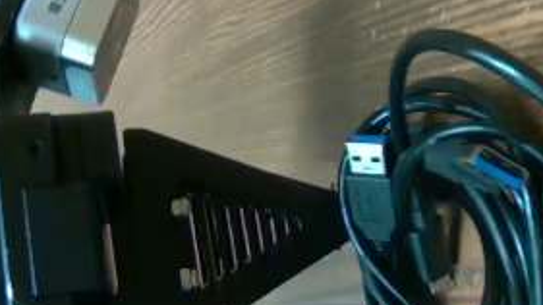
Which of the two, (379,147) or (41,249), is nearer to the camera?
(41,249)

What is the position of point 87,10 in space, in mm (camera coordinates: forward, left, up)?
(199, 52, 42)

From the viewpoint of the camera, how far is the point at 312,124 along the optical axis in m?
0.293

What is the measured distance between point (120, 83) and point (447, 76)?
0.553 m

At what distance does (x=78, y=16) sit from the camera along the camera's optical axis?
7.78 inches

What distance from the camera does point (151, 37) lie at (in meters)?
0.550

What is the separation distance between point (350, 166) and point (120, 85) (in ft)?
1.772

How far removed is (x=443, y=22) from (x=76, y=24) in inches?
4.38

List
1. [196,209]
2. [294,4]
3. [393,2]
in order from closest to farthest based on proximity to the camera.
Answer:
[196,209] → [393,2] → [294,4]

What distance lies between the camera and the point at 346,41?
25.7 cm

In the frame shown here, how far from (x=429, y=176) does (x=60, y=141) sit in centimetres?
10.0

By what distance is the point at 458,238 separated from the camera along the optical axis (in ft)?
0.660

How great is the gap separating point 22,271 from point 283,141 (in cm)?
18.3

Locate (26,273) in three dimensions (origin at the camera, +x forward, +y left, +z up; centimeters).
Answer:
(15.8, 5.6, -2.9)

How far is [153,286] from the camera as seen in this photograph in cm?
18.1

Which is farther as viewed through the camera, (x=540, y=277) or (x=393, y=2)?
(x=393, y=2)

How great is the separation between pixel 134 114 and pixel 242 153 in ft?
0.980

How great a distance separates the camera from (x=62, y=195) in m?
0.161

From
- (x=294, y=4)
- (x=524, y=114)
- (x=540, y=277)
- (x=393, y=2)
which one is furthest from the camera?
(x=294, y=4)

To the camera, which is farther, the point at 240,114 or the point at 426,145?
the point at 240,114

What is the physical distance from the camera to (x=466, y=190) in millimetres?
168

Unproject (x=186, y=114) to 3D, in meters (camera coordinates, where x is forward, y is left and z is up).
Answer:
(0.481, 0.060, 0.027)

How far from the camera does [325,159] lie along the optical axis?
28.5 centimetres
